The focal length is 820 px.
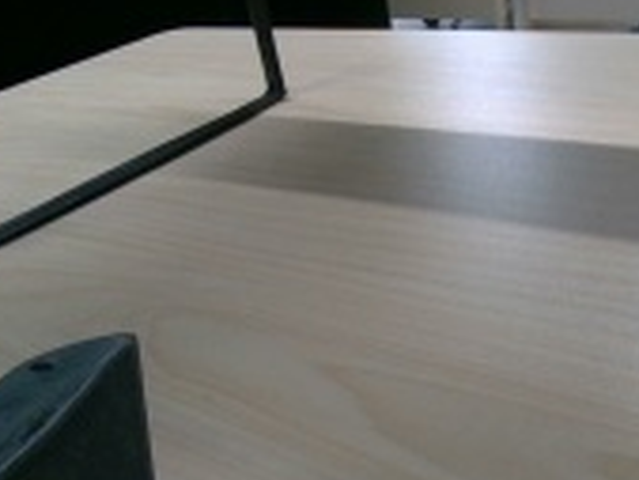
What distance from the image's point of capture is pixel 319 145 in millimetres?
536

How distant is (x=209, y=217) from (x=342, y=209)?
3.05 inches

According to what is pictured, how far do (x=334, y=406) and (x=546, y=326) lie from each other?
88 mm

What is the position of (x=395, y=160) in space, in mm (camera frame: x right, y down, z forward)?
(46, -46, 490)

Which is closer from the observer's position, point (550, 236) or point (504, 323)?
point (504, 323)

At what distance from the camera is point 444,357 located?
12.12 inches

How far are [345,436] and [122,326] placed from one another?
142mm

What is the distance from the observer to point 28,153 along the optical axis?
62.2 cm

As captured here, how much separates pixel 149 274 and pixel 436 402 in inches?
7.47

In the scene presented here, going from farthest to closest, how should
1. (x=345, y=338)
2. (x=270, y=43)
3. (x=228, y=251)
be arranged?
(x=270, y=43) > (x=228, y=251) > (x=345, y=338)

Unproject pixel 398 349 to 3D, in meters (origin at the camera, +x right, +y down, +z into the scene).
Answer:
(0.032, 0.043, 0.319)

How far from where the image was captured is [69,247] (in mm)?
470

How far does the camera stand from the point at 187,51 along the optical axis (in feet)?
2.69

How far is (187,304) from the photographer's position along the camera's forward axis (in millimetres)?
389

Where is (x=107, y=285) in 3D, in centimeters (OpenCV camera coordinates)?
(-10.2, 2.3, 42.1)

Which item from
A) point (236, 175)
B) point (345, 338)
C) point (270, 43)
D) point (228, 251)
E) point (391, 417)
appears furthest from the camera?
point (270, 43)

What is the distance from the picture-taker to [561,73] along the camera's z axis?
0.58 m

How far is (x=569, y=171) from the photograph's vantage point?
1.408 feet

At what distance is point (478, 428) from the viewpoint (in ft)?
0.88

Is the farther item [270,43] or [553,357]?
[270,43]

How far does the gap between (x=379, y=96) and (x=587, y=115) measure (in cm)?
16.2

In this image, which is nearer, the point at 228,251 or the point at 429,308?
the point at 429,308

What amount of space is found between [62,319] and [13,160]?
256 millimetres
